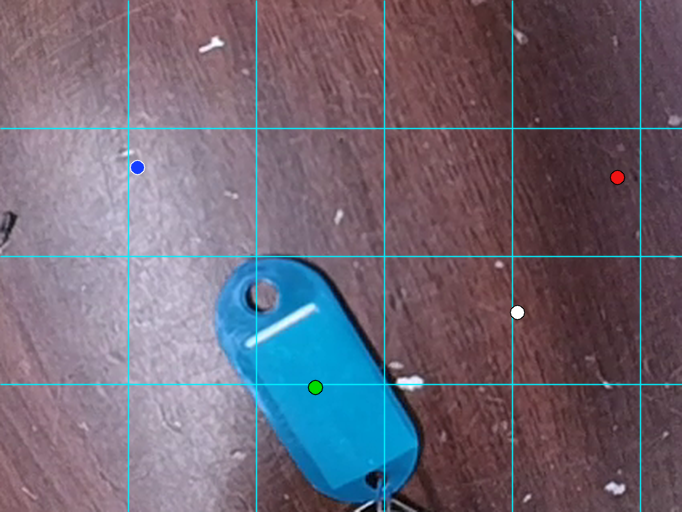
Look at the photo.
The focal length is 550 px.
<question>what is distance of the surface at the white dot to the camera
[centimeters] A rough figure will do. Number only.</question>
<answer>9</answer>
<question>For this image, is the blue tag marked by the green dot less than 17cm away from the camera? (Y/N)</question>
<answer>Y</answer>
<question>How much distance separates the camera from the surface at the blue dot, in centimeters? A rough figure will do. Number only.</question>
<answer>9</answer>
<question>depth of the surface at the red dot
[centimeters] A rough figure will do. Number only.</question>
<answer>9</answer>
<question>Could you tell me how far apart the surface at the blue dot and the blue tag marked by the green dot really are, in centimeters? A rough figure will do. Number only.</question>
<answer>5</answer>
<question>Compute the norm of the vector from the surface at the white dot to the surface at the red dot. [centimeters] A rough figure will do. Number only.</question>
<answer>3</answer>
